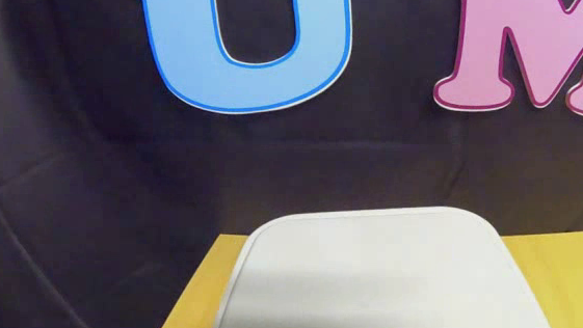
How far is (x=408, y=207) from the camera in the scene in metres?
0.558

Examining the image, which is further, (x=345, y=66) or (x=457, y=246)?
(x=345, y=66)

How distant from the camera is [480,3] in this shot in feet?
1.101

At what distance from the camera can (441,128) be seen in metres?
0.455

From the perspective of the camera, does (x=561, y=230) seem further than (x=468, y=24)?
Yes

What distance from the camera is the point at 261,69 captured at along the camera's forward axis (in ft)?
1.464

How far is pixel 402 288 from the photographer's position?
18.8cm

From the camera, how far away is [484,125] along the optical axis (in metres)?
0.433

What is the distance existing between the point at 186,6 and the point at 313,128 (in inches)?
11.11

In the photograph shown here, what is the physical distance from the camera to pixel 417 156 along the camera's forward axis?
19.39 inches

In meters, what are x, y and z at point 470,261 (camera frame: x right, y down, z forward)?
(0.122, 0.076, 0.196)

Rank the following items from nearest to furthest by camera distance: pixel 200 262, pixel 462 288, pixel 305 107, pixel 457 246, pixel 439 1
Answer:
pixel 462 288, pixel 457 246, pixel 439 1, pixel 305 107, pixel 200 262

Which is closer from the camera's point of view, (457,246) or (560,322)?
(457,246)

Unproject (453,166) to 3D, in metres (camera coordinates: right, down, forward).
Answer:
(0.259, 0.001, 0.489)

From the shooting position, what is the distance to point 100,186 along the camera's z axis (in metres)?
0.635

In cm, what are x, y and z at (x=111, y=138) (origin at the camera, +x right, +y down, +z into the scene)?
(-35.0, -6.3, 57.5)

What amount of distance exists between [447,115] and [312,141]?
0.685ft

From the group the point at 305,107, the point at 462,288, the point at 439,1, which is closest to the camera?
the point at 462,288

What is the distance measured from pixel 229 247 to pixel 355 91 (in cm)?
50.4

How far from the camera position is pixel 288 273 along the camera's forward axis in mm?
224

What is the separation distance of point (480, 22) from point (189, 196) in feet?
1.970

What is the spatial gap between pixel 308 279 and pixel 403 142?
33.9 cm

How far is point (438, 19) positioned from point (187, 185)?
1.733 ft
